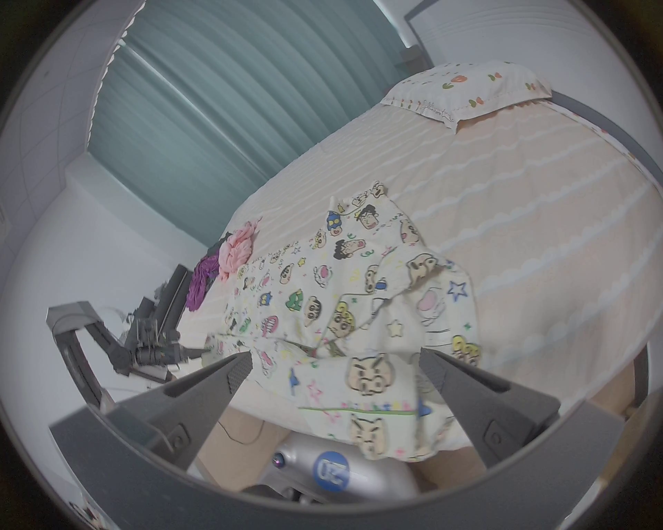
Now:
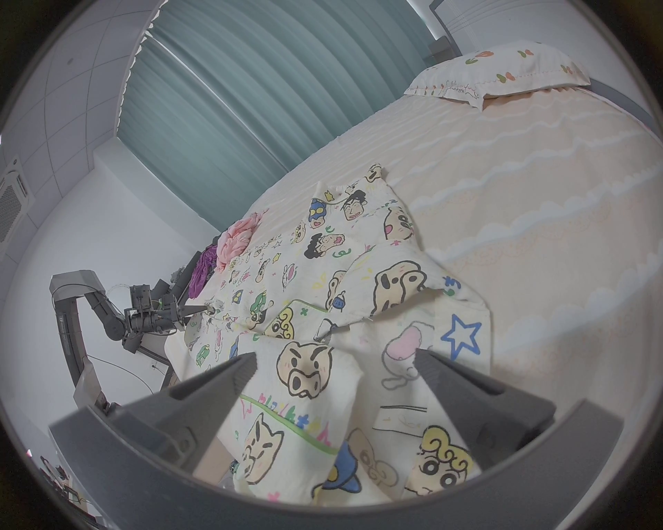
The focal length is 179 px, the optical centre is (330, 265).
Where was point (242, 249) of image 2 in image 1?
[247, 257]
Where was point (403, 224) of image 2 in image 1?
[412, 231]
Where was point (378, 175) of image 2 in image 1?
[382, 192]
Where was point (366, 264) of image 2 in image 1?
[395, 259]
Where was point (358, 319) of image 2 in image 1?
[401, 291]
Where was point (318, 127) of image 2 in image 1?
[297, 133]
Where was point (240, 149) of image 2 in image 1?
[218, 157]
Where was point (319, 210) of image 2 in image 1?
[336, 220]
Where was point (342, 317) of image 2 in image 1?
[389, 293]
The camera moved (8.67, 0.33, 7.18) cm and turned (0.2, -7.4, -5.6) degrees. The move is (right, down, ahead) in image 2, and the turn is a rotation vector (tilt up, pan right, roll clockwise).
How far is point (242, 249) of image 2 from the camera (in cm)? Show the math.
In image 1: (247, 257)
Lens distortion: small
Without the rotation = (247, 257) rotated by (-0.2, 7.4, 5.6) degrees = (275, 251)
Parallax in x = 275 - 242 = 33 px
Pixels from centre = 275 - 330 = -55 px
Depth = (focal length · move right - pixels from centre · move ahead) / parallax = (179 · 8.67 - (-55) · 7.18) / 33 = (1551.93 - (-394.9)) / 33 = 1946.83 / 33 = 59.0 cm
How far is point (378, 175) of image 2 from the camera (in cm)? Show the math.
In image 1: (382, 192)
Lens distortion: too large to triangulate
Depth by eye ≈ 24.8 cm
